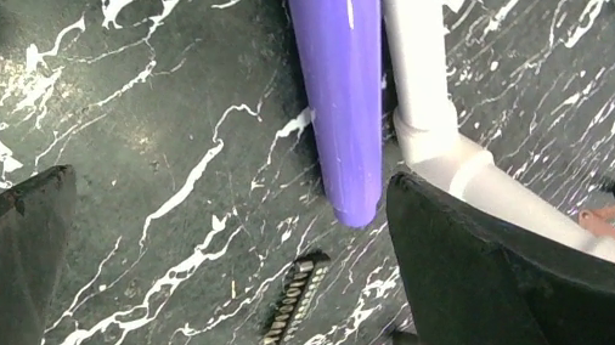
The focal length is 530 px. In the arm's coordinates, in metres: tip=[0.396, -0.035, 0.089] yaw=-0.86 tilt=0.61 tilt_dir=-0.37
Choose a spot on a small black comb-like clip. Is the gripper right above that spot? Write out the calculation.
Small black comb-like clip: pixel (309, 266)
Going straight down, the gripper lands at: (131, 72)
Gap right in the image ≈ 0.098 m
Gap up in the image ≈ -0.169 m
Image right, in the arm's axes = (cos(yaw), sin(yaw)) = (cos(-0.86), sin(-0.86)) = (0.652, -0.758)
Image up, in the arm's axes = (-sin(yaw), cos(yaw)) = (0.758, 0.652)
Move = gap right · image right + gap up · image up = 0.098 · (0.652, -0.758) + (-0.169) · (0.758, 0.652) = (-0.064, -0.184) m
Target = tip + move = (0.396, -0.035) + (-0.064, -0.184) = (0.332, -0.219) m
Distance to move = √((-0.064)² + (-0.184)²) = 0.195 m
Lined up (within 0.02 m)? 0.195 ≥ 0.02, so no
